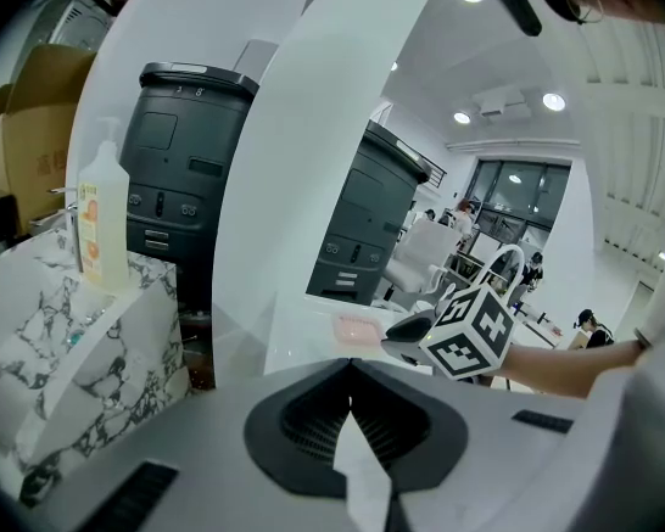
Could you estimate how far the spot at pixel x=396, y=330 is from the camera?
Answer: Approximately 0.30 m
Could you estimate how far the spot at pixel x=447, y=121 is from the camera?
Answer: Approximately 4.27 m
Could you estimate how far the spot at pixel x=434, y=135 is from the camera?
Answer: Approximately 4.98 m
Could you estimate how far the spot at pixel x=234, y=255 is from the camera?
Answer: Approximately 0.36 m
Could you estimate how far the spot at pixel x=476, y=205 is from the camera?
Answer: Approximately 4.97 m
